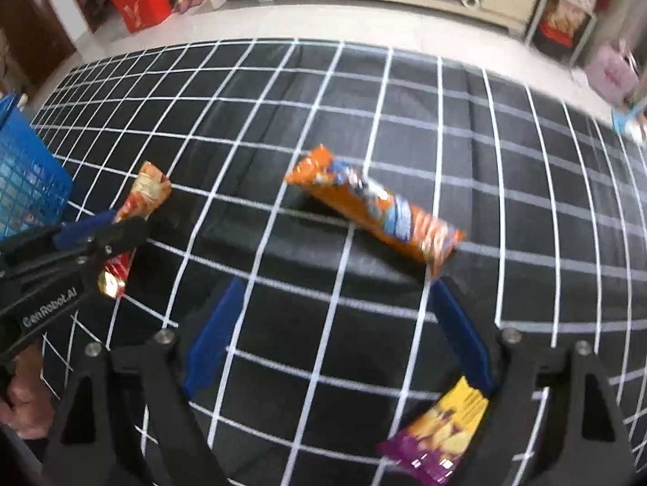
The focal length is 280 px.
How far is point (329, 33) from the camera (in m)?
1.00
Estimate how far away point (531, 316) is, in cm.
13.8
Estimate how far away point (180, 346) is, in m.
0.07
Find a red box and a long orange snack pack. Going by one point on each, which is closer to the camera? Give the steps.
Red box: at (143, 6), depth ≈ 112.6 cm
Long orange snack pack: at (400, 223), depth ≈ 14.7 cm
Compare the depths: 14.7 < 112.6
Closer: long orange snack pack
